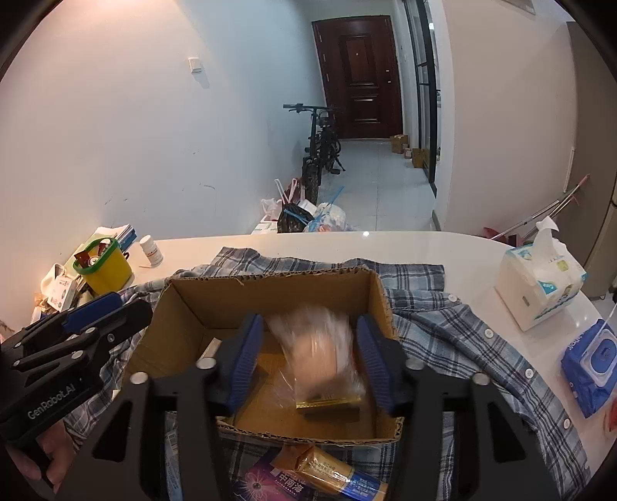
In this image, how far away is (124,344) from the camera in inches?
9.98

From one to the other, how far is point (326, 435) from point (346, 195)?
2.049 m

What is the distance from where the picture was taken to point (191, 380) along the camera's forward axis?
62mm

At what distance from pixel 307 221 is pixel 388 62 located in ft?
10.259

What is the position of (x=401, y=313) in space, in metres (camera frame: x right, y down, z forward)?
(0.106, 0.063, 0.247)

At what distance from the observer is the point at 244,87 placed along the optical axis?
1239 millimetres

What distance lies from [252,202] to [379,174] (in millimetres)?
1498

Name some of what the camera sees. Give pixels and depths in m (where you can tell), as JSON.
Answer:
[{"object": "white table", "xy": [365, 234], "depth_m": 0.387}, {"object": "clear bag", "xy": [319, 347]}]

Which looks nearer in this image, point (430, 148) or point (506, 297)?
point (506, 297)

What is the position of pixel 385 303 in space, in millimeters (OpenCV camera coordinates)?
(56, 33, 162)

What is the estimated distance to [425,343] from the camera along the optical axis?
0.208 metres

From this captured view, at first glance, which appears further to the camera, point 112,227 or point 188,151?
point 188,151

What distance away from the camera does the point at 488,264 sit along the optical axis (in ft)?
0.938

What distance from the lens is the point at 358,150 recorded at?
302.1 cm

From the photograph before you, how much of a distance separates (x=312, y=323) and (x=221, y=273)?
0.692 ft

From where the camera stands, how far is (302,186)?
172.5 cm

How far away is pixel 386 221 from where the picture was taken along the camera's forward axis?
1685mm
